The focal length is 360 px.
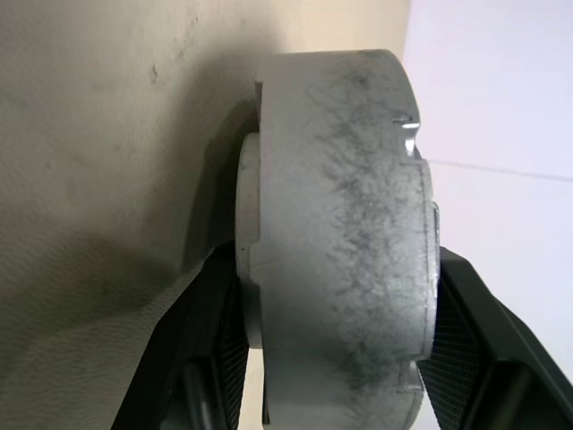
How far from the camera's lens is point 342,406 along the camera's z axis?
70mm

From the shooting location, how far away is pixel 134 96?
0.07 metres

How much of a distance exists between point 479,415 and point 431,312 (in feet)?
0.06

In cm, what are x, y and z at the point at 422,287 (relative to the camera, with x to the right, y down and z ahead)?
(2.3, 1.2, 6.1)

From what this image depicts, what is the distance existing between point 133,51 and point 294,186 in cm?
4.2

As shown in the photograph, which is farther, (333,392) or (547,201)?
(547,201)

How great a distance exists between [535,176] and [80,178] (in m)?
0.63

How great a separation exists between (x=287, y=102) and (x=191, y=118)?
2.8cm

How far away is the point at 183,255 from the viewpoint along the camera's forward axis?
0.09 metres

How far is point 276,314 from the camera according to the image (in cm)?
6.3

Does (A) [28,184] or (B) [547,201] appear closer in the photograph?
(A) [28,184]

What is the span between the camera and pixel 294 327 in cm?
6.3

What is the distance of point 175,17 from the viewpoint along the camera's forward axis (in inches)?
2.97

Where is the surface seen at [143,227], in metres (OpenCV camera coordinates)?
(-0.031, 0.002, 0.076)

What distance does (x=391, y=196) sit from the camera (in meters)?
0.06

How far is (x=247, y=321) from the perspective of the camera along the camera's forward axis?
0.238 feet

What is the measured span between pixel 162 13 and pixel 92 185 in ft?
0.13

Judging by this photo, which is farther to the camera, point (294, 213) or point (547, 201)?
point (547, 201)

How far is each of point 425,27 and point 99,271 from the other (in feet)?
1.85

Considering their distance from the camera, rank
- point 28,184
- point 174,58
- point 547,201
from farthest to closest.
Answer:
1. point 547,201
2. point 174,58
3. point 28,184

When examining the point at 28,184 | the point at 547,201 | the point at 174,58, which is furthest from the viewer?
the point at 547,201

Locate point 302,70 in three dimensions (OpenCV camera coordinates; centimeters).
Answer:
(0.3, -3.1, 7.3)

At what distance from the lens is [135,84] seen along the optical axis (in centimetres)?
7.0
